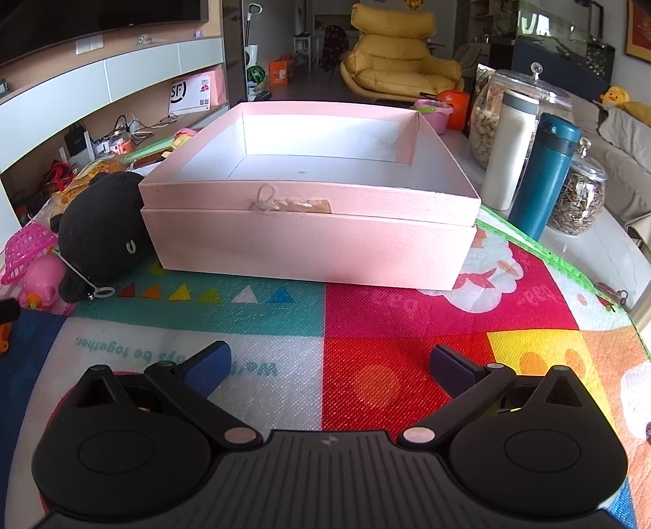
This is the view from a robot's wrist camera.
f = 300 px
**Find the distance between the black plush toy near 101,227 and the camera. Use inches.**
Approximately 6.0 in.

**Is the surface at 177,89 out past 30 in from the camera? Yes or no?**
Yes

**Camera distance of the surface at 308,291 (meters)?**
I'd say 0.188 m.

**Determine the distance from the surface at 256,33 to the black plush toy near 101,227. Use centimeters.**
Roughly 385.7 cm.

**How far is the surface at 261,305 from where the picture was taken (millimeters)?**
About 180 mm from the camera.

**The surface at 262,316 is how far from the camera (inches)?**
The surface at 262,316 sits about 6.8 in away.

